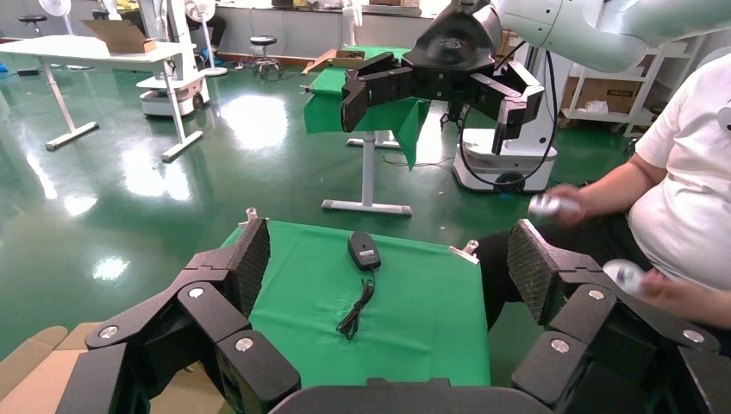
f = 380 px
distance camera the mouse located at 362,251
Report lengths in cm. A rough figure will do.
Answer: 86
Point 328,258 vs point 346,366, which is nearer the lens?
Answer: point 346,366
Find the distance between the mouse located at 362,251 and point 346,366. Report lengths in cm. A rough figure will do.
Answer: 27
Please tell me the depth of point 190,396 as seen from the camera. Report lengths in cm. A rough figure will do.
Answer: 59
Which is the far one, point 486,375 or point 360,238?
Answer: point 360,238
